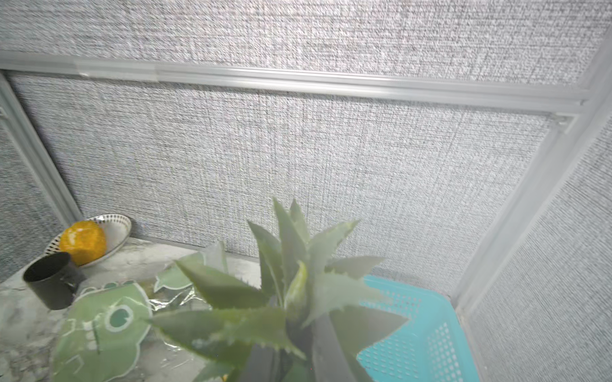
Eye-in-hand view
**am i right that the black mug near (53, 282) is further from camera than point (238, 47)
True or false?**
true

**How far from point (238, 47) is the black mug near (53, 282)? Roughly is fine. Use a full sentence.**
The direct distance between the black mug near (53, 282) and point (238, 47) works out to 625 mm.

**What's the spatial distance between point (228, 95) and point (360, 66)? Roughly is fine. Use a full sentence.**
The Euclidean distance from point (228, 95) to point (360, 66) measures 275 mm.

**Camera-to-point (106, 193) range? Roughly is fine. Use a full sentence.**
The z-distance from the camera to point (106, 193) is 696 mm.

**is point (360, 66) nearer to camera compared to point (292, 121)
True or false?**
true

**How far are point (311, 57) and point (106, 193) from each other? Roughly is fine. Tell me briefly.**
Straight-line distance, point (311, 57) to point (106, 193): 748 mm.

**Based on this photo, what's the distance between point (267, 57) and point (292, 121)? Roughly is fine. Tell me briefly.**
Straight-line distance, point (267, 57) to point (292, 121): 123 mm.

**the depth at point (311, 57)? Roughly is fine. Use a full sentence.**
The distance from the camera to point (311, 57) is 410 mm.

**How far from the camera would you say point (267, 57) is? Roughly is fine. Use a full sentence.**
From where the picture was taken, point (267, 57) is about 419 mm away.

